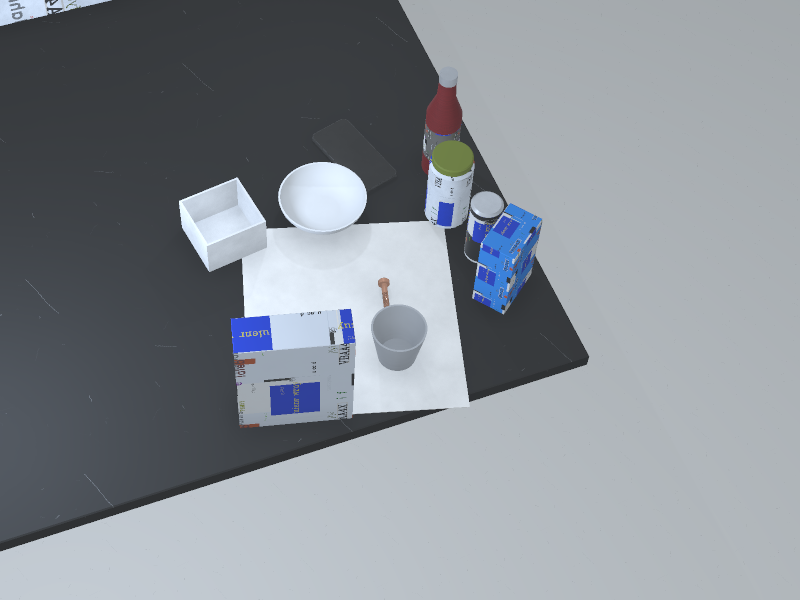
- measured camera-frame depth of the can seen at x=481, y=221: 2.32 m
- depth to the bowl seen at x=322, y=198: 2.47 m
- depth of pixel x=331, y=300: 2.36 m
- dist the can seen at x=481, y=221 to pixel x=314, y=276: 0.29 m
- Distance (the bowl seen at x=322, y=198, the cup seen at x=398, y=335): 0.31 m
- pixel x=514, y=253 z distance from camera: 2.24 m
